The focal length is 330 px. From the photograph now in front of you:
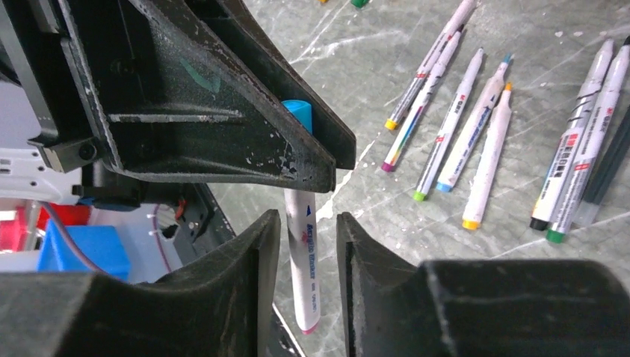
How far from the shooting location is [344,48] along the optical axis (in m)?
0.34

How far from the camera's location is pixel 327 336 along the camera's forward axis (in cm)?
32.7

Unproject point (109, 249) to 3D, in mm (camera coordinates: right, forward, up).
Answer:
(-408, 646, -141)

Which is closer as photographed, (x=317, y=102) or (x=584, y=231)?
(x=317, y=102)

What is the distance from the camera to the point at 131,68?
0.376 feet

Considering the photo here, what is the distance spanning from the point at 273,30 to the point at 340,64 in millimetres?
130

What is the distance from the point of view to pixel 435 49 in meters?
0.27

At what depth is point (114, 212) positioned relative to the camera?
71.5cm

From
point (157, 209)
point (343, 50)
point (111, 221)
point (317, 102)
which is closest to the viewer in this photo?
point (317, 102)

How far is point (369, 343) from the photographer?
0.228ft

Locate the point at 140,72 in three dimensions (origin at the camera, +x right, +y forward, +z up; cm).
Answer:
(-6.3, 11.7, 3.8)

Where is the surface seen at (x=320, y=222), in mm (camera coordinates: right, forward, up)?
(6, 345, -47)

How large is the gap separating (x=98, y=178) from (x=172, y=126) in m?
0.35

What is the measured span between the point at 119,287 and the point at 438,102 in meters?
0.28

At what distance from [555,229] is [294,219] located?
0.592ft

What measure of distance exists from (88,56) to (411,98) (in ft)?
0.79

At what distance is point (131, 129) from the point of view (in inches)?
4.76

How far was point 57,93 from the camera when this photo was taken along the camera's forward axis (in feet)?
0.37

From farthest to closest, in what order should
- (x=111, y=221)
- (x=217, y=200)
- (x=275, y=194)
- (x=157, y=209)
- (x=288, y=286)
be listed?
(x=111, y=221) > (x=157, y=209) > (x=217, y=200) > (x=275, y=194) > (x=288, y=286)

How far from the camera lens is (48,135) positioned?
117 mm

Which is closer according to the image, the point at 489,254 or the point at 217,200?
the point at 489,254

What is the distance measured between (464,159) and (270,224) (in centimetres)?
18.0

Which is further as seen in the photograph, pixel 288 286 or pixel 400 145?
pixel 288 286
